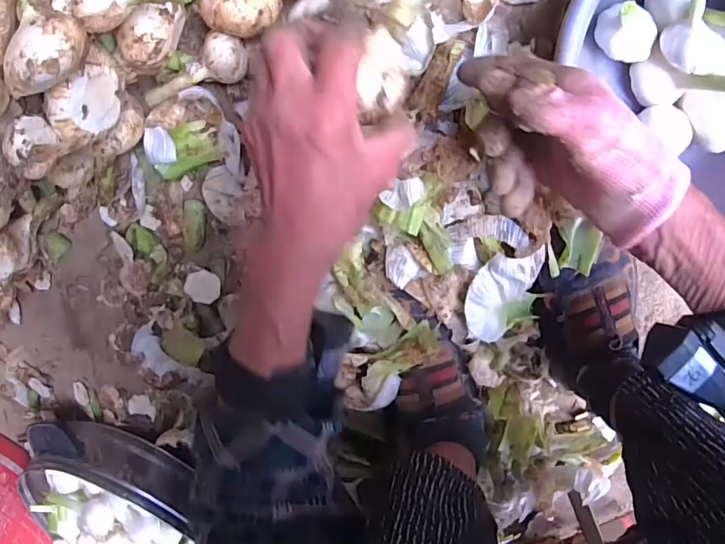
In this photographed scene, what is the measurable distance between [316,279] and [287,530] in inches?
6.02

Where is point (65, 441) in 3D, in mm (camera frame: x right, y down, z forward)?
(-322, 181, 460)

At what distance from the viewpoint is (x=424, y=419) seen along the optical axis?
1.390ft

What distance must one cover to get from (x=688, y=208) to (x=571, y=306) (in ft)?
0.623

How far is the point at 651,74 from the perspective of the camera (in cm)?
31.9

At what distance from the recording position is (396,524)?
0.252 m

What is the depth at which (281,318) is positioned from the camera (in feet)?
0.869

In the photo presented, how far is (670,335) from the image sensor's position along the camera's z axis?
0.242 m

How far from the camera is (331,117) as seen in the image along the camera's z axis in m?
0.232

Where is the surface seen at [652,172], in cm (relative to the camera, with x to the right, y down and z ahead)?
(13.5, -4.6, 21.0)

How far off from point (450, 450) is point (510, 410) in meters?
0.073

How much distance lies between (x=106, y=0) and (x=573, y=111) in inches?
9.94

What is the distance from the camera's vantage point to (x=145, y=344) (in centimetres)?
44.4

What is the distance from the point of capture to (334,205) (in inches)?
9.93

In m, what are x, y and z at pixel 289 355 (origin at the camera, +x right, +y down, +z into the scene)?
(-0.040, 0.045, 0.274)

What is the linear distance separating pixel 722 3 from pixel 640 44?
8.0cm

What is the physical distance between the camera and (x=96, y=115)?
0.289 meters
